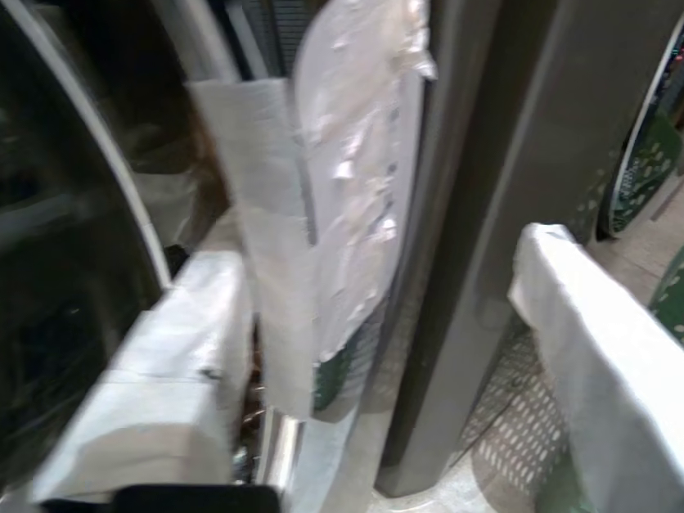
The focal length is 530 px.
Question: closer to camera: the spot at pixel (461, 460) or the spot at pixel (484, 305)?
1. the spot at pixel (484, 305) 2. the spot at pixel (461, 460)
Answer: 1

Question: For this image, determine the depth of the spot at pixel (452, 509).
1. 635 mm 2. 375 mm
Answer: 1

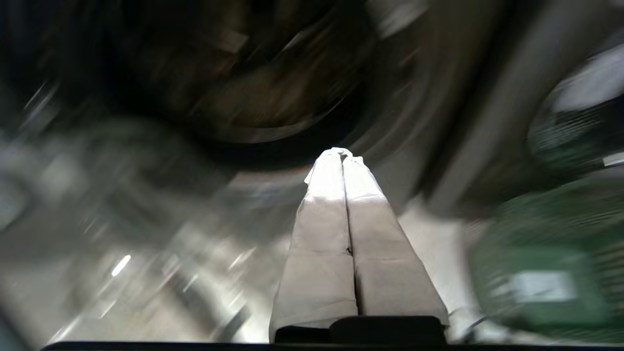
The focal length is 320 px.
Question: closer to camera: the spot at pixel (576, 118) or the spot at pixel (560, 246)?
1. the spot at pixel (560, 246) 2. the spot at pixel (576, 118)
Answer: 2

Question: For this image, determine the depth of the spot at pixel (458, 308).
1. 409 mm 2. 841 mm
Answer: 2

